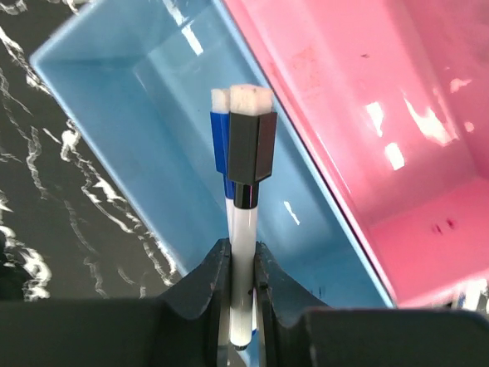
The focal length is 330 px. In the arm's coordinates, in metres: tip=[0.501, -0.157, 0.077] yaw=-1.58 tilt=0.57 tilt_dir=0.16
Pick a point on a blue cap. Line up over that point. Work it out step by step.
Blue cap: at (220, 133)
Where the gripper would land: (244, 244)
Offset right in the picture ~ -0.004 m
Offset up in the picture ~ 0.053 m
Picture right, in the arm's axes = (cos(yaw), sin(yaw)) = (cos(-1.58), sin(-1.58)) = (-0.009, -1.000)
Picture up, in the arm's axes = (-sin(yaw), cos(yaw)) = (1.000, -0.009)
Move = offset right * picture right + offset up * picture up = -0.004 * (-0.009, -1.000) + 0.053 * (1.000, -0.009) = (0.053, 0.004) m
Target = tip + move = (0.501, -0.157) + (0.053, 0.004) = (0.554, -0.153) m
Length of the move = sqrt(0.053**2 + 0.004**2) = 0.053 m
Already lined up (within 0.02 m)? 0.053 >= 0.02, so no
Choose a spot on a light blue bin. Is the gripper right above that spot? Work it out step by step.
Light blue bin: at (139, 100)
Where the gripper would land: (244, 244)
Offset right in the picture ~ -0.064 m
Offset up in the picture ~ 0.062 m
Picture right, in the arm's axes = (cos(yaw), sin(yaw)) = (cos(-1.58), sin(-1.58)) = (-0.009, -1.000)
Picture up, in the arm's axes = (-sin(yaw), cos(yaw)) = (1.000, -0.009)
Move = offset right * picture right + offset up * picture up = -0.064 * (-0.009, -1.000) + 0.062 * (1.000, -0.009) = (0.063, 0.063) m
Target = tip + move = (0.501, -0.157) + (0.063, 0.063) = (0.564, -0.094) m
Length of the move = sqrt(0.063**2 + 0.063**2) = 0.089 m
Lined up (within 0.02 m)? 0.089 >= 0.02, so no
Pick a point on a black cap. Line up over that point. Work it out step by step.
Black cap: at (246, 191)
Where the gripper would land: (244, 244)
Offset right in the picture ~ 0.005 m
Offset up in the picture ~ 0.034 m
Picture right, in the arm's axes = (cos(yaw), sin(yaw)) = (cos(-1.58), sin(-1.58)) = (-0.009, -1.000)
Picture up, in the arm's axes = (-sin(yaw), cos(yaw)) = (1.000, -0.009)
Move = offset right * picture right + offset up * picture up = 0.005 * (-0.009, -1.000) + 0.034 * (1.000, -0.009) = (0.034, -0.005) m
Target = tip + move = (0.501, -0.157) + (0.034, -0.005) = (0.535, -0.162) m
Length of the move = sqrt(0.034**2 + (-0.005)**2) = 0.034 m
Already lined up (within 0.02 m)? 0.034 >= 0.02, so no
